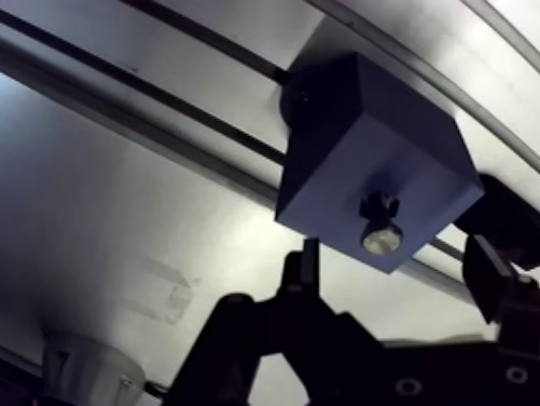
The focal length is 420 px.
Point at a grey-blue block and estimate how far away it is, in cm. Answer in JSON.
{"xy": [373, 162], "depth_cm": 17.9}
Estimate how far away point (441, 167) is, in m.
0.180
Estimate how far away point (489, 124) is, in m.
0.249
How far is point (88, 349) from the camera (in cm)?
42.3
